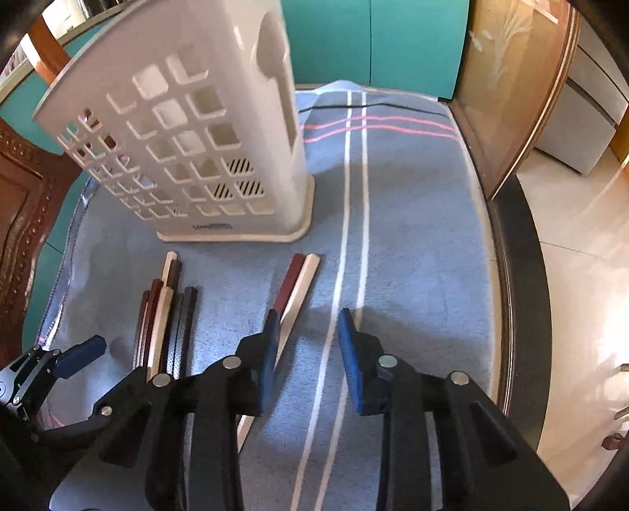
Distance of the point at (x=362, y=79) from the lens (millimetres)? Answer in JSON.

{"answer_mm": 889}

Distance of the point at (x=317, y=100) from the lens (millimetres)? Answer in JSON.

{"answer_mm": 189}

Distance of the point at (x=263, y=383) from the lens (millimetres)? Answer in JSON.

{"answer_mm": 72}

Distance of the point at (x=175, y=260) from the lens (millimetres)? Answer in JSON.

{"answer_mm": 151}

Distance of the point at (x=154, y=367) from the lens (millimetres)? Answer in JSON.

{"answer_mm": 115}

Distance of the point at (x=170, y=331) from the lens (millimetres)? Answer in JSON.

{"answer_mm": 131}

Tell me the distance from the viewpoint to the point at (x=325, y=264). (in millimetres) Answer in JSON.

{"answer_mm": 138}

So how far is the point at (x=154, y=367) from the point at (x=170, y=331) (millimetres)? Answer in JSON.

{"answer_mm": 27}

